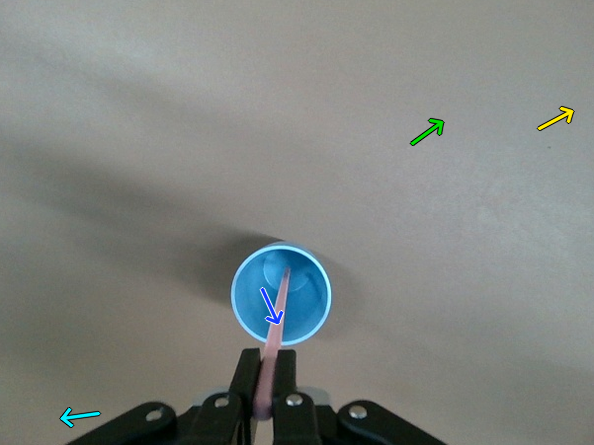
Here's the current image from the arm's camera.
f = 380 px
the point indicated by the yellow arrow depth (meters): 0.377
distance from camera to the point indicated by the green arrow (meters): 0.380
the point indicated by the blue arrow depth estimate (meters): 0.189
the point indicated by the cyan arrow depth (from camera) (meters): 0.417
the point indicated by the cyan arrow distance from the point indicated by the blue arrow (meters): 0.381
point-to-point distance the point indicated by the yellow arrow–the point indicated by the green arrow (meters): 0.128
